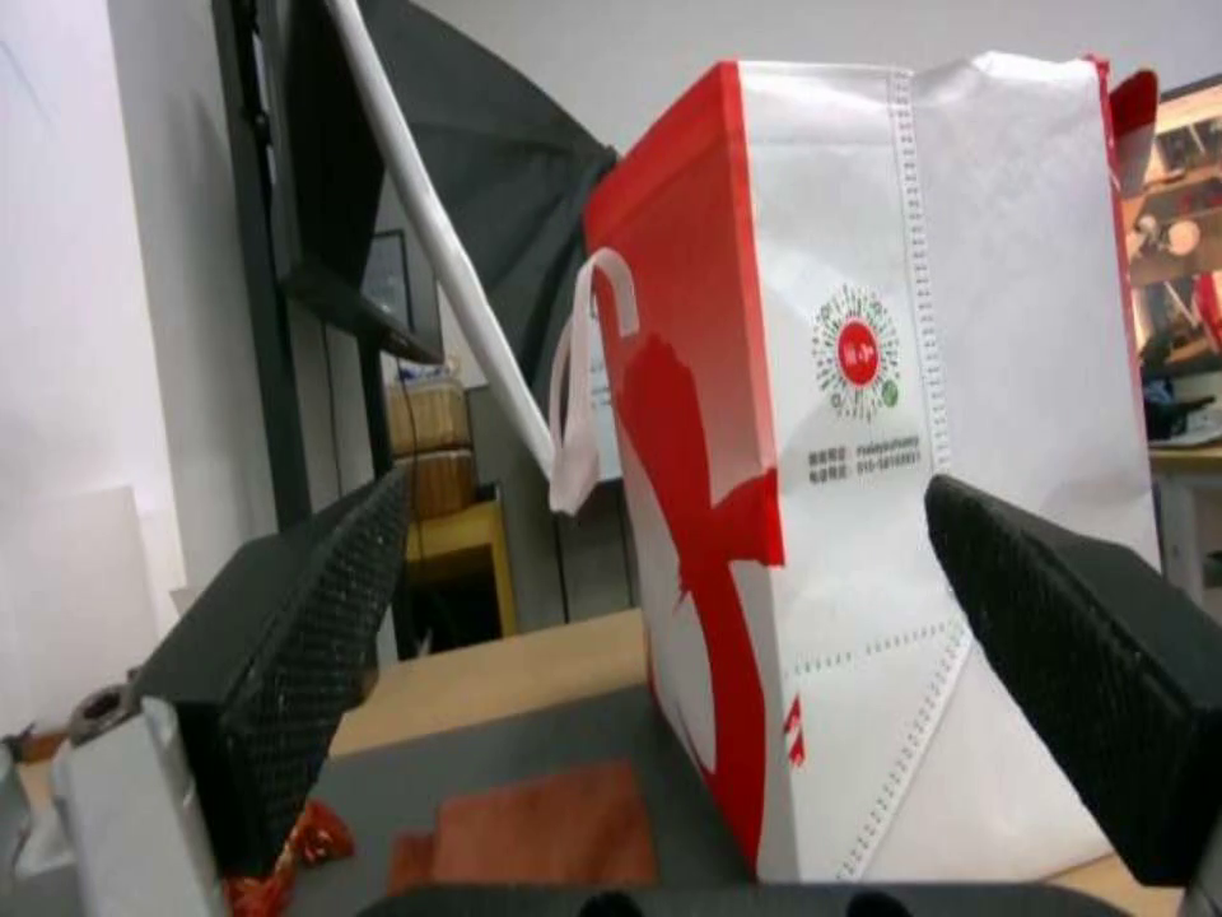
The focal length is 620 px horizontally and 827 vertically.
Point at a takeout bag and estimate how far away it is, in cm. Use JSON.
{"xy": [854, 271], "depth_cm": 27.4}
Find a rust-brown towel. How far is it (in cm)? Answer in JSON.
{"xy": [574, 825], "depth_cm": 36.9}
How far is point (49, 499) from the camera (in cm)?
79.2
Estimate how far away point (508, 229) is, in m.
1.004
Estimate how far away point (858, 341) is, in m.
0.273
